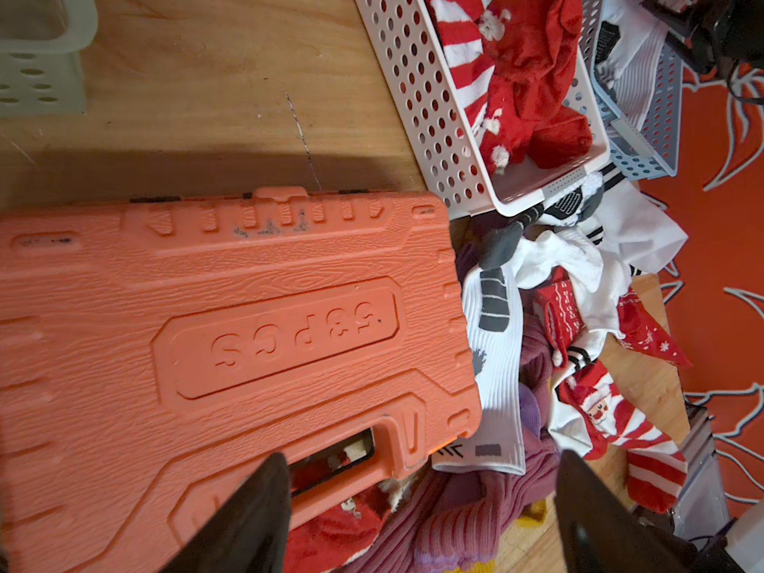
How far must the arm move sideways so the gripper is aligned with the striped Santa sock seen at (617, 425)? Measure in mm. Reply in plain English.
Measured sideways from the fingers, the position of the striped Santa sock seen at (617, 425) is 233 mm right.
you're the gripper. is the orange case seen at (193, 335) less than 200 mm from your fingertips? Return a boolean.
True
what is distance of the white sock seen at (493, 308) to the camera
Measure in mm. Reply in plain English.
The camera's distance to the white sock seen at (493, 308) comes out to 335 mm.
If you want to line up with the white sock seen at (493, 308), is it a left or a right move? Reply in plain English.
In this image, the white sock seen at (493, 308) sits on the gripper's right.
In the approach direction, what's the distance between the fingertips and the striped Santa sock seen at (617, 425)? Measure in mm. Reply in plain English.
Only counting the approach direction, the striped Santa sock seen at (617, 425) is forward of the fingertip plane by 245 mm.
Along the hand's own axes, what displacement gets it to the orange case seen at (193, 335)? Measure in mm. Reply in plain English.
The fingertips will meet the orange case seen at (193, 335) after a gripper-frame move of 119 mm left, 32 mm down and 93 mm forward.
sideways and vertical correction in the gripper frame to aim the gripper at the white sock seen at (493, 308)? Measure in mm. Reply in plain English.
The in-plane displacement from the gripper axis to the white sock seen at (493, 308) amounts to 66 mm right and 100 mm down.
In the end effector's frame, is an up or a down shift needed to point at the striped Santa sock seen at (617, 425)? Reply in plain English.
To aim directly at the striped Santa sock seen at (617, 425), the end effector must shift, in its own frame, down.
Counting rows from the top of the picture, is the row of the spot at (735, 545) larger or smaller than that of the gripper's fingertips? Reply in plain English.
The row number is larger for the spot at (735, 545).
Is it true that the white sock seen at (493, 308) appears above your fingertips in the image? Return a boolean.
True.
